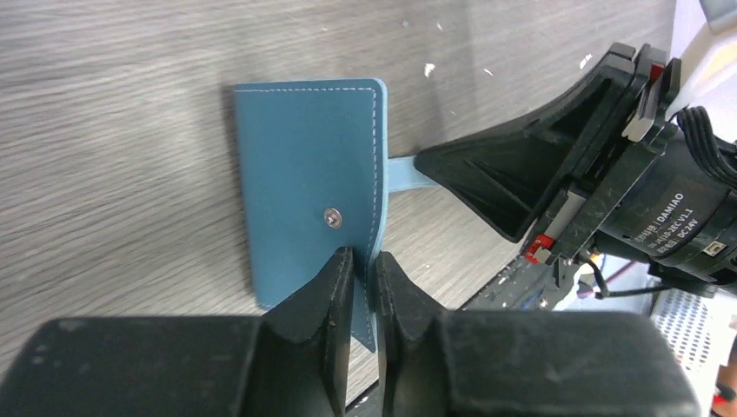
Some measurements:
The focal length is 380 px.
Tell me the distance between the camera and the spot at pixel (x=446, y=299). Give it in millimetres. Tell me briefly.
The depth is 298 millimetres.
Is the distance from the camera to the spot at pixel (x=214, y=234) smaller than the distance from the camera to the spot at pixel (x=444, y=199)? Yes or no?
yes
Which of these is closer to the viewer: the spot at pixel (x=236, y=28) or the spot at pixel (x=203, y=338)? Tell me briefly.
That's the spot at pixel (x=203, y=338).
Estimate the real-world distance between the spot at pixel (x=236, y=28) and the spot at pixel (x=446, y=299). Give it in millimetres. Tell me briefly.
Roughly 235 millimetres.
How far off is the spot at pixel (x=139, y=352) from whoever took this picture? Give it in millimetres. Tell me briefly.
Maybe 31 millimetres.
